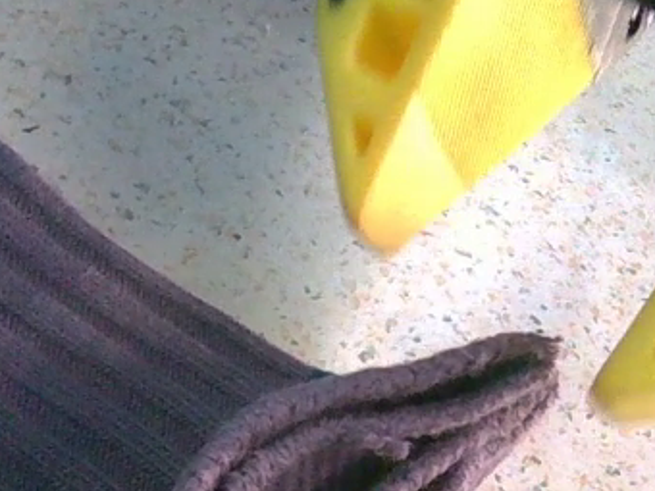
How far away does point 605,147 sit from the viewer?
31.0 cm

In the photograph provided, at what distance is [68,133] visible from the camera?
187 millimetres

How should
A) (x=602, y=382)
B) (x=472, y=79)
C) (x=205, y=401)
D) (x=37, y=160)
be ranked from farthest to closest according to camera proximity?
(x=37, y=160) > (x=205, y=401) > (x=472, y=79) > (x=602, y=382)

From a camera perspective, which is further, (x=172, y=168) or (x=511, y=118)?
(x=172, y=168)

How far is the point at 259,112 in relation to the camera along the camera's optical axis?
223 millimetres

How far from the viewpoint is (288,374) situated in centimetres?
16.6

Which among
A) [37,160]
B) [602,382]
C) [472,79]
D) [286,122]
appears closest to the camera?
[602,382]

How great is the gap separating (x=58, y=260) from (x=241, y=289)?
0.143 feet

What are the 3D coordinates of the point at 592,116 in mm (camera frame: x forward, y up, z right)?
(320, 54, 113)

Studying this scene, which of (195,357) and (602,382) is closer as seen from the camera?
(602,382)

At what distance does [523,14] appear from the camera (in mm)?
119

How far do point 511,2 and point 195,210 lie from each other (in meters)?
0.10

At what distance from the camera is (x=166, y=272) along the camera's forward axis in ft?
0.58

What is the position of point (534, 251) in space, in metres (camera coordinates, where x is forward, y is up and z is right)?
(0.246, -0.002, 0.068)

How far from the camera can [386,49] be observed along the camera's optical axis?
12.0 centimetres

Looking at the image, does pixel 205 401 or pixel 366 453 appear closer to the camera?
pixel 366 453

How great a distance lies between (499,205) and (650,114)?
5.59 inches

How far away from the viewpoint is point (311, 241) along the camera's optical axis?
0.20m

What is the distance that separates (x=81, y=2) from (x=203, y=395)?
12.4 centimetres

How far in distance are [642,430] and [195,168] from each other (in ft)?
0.49

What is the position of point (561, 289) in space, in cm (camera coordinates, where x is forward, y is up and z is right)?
(24.0, -1.4, 7.6)

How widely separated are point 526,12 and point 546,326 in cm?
12.8

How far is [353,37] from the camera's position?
118 mm
